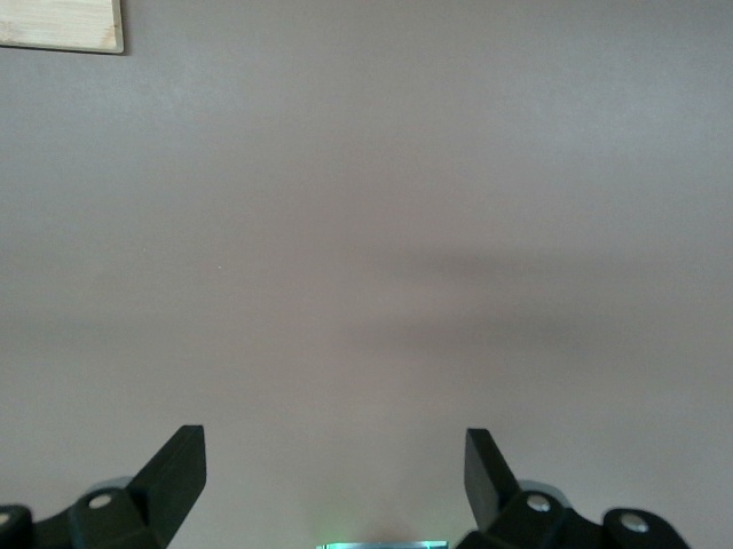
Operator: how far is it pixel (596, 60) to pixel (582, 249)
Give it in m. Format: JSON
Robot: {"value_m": 0.216}
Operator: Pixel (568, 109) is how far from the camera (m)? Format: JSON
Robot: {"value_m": 0.499}
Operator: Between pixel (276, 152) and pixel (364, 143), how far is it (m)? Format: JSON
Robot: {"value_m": 0.097}
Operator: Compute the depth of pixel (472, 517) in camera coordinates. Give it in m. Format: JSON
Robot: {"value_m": 0.647}
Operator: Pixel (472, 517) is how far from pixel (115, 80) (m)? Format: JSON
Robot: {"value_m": 0.720}
